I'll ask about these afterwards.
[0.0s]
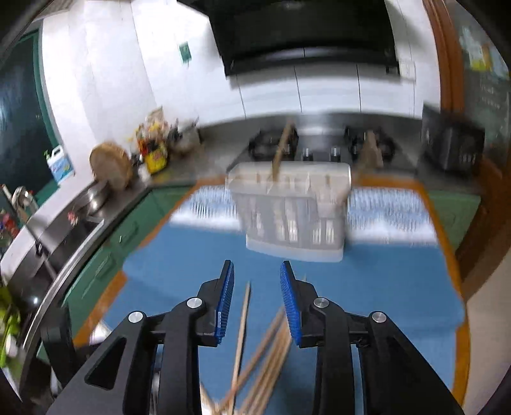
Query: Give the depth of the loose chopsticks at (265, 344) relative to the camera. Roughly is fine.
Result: 24 centimeters.
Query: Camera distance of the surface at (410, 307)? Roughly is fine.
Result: 20 centimeters.
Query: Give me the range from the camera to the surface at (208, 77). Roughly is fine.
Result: 92 centimeters.
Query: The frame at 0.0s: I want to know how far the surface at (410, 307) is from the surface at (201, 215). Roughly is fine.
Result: 51 centimeters.
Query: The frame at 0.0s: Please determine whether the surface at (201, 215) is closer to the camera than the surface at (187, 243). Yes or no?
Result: No.
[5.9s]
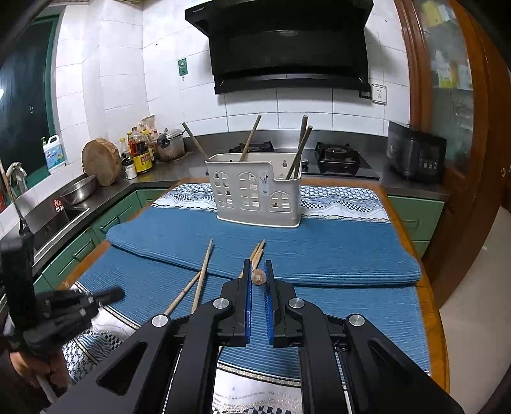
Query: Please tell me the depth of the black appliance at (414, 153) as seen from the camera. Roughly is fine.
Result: 56 centimeters.
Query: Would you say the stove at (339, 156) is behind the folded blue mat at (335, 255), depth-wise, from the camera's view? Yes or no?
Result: Yes.
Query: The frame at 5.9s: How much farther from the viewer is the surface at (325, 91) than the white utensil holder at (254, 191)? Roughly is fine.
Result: 52 centimeters.
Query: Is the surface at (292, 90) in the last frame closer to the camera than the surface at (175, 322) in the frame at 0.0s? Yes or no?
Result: No.
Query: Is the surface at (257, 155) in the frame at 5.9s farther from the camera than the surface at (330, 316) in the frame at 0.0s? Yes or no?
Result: Yes.
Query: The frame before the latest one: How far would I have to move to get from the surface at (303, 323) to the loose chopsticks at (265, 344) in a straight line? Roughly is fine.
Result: 22 centimeters.
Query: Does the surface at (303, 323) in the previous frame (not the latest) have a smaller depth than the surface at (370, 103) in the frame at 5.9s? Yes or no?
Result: Yes.
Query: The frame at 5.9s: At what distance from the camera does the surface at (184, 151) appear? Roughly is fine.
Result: 122 centimeters.
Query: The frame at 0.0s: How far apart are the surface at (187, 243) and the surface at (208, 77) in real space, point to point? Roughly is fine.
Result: 102 centimeters.
